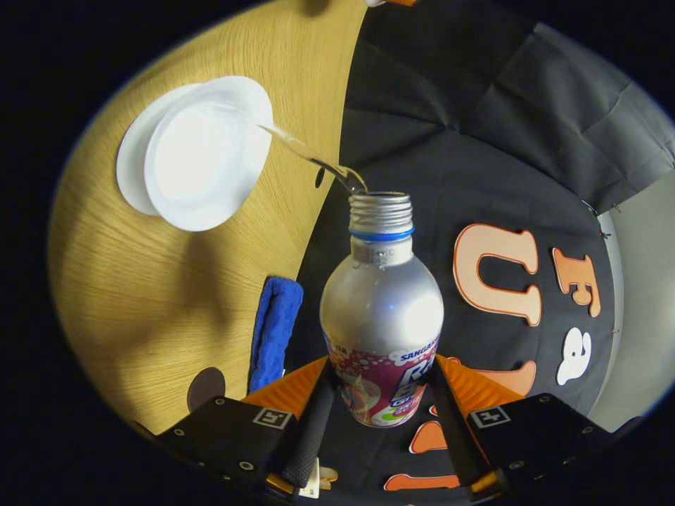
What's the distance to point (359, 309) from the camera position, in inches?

3.5

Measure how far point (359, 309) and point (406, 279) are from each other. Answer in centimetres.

2.4

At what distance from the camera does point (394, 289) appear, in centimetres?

8.8

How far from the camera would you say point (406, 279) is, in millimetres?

90

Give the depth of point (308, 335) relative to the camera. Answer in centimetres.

52.9

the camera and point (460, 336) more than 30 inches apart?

No

